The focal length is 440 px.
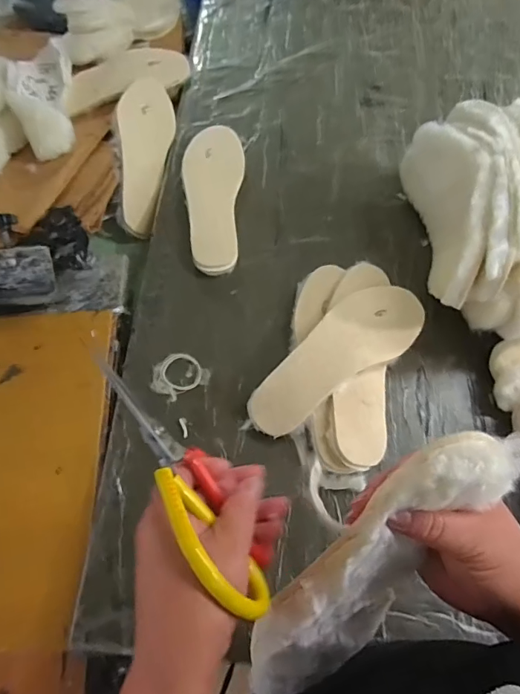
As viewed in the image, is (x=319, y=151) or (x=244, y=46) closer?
(x=319, y=151)

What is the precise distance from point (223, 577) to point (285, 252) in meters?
0.494

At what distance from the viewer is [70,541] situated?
0.513m

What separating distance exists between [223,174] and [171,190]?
8.6cm

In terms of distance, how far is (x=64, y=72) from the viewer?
0.736m

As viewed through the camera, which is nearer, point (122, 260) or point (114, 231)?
point (122, 260)

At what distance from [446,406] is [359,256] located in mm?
249

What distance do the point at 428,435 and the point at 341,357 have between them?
0.145 metres

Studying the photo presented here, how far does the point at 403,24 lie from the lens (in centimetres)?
85.3

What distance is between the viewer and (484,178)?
0.497 meters

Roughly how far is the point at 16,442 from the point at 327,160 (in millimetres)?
621

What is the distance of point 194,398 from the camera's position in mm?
564

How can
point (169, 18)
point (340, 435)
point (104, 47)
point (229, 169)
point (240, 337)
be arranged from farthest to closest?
point (169, 18) → point (104, 47) → point (229, 169) → point (240, 337) → point (340, 435)

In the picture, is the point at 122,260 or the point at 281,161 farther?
the point at 281,161

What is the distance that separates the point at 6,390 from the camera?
1.898ft

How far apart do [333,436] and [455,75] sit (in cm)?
71.7

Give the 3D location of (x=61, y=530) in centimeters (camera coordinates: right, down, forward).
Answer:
(-23.2, 21.5, 51.9)

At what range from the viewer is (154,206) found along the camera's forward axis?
70.1cm

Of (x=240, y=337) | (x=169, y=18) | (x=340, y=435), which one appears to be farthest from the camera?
(x=169, y=18)

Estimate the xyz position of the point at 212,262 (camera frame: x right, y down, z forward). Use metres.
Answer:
(-0.068, -0.121, 0.635)

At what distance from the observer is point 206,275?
633mm

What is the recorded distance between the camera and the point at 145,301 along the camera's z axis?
0.614 metres

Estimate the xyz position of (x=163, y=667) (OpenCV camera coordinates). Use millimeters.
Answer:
(-50, 164, 227)
